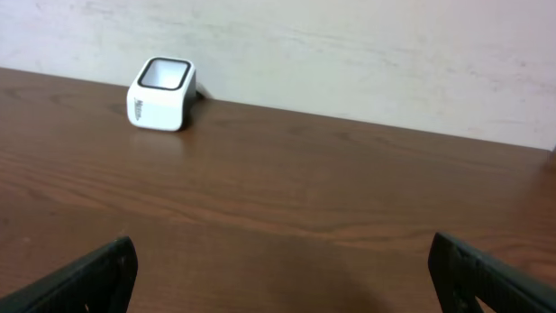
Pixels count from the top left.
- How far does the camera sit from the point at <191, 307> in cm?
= 23.9
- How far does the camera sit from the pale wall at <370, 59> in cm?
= 52.4
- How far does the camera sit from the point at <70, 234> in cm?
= 28.2
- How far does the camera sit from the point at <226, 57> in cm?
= 54.0
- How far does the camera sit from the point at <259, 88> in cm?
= 56.8
